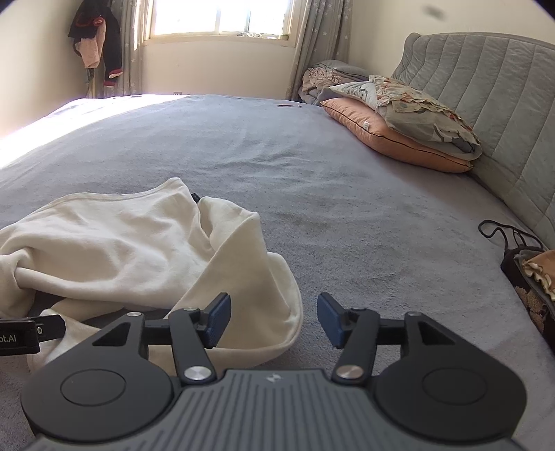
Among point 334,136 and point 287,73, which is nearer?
point 334,136

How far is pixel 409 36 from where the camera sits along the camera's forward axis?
1.043 m

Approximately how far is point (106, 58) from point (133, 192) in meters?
2.299

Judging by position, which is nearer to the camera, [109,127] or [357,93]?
[109,127]

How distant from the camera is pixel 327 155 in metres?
0.614

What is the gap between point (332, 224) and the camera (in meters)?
0.371

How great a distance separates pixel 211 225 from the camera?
0.283 m

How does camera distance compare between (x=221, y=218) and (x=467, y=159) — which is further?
(x=467, y=159)

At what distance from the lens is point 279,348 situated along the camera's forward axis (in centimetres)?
15.7

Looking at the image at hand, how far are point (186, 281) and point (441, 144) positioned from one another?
2.527 feet

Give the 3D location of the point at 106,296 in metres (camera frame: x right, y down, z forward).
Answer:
(-0.140, 0.051, 0.180)

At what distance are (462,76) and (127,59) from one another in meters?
2.548

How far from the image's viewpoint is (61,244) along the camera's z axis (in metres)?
0.202

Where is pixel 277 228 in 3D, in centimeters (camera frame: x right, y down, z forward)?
(0.6, -1.0, 34.5)

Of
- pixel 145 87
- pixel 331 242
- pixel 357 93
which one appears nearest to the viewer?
pixel 331 242

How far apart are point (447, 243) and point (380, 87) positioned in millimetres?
581

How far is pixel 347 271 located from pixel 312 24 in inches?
93.03

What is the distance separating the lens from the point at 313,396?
0.159 feet

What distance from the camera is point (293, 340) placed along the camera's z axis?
16.2cm

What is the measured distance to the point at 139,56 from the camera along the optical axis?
5.766 ft

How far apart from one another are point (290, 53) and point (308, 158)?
2.031 m

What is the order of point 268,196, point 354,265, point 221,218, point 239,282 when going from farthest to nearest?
point 268,196 → point 354,265 → point 221,218 → point 239,282

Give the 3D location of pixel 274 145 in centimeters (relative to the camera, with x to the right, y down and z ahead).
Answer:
(0.3, -22.5, 62.4)
